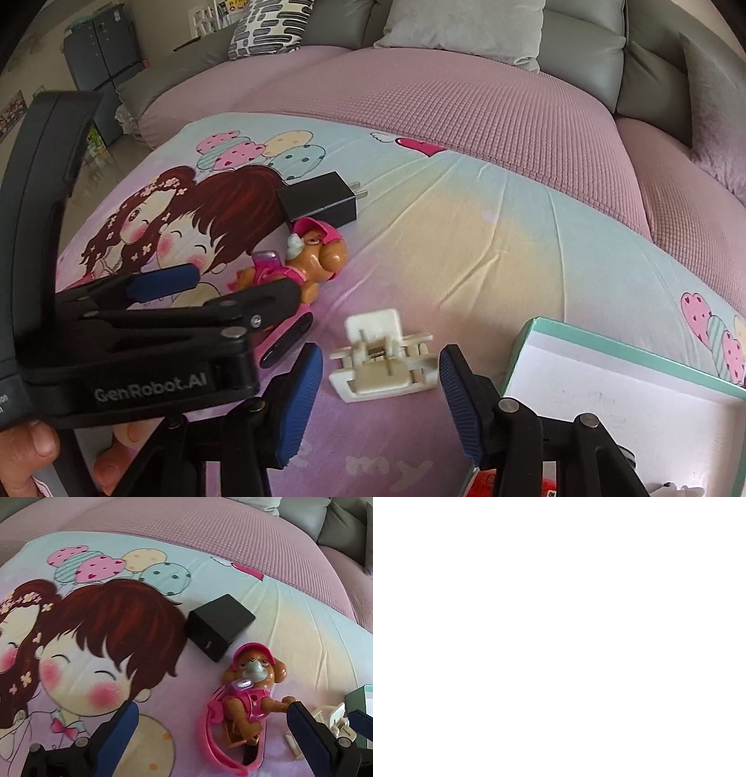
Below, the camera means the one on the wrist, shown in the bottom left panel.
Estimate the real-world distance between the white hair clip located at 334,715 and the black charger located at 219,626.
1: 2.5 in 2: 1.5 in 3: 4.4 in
3
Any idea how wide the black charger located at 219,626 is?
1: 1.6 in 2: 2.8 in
1
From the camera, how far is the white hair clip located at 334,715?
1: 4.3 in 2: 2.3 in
1
